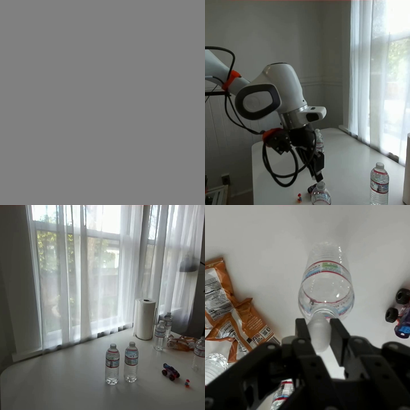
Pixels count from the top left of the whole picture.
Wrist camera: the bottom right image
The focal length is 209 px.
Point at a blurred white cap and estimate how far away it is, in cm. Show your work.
Location: (319, 335)
Edges: (315, 313), (325, 350)
Size in pixels = sqrt((325 - 315)**2 + (350 - 313)**2) = 38 px
Real size ~ 3.1 cm
Distance from the camera = focal length * real size / size in pixels = 209 * 3.1 / 38 = 17.1 cm
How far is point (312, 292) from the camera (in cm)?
22.5
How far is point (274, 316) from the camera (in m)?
0.44
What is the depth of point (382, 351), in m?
0.12
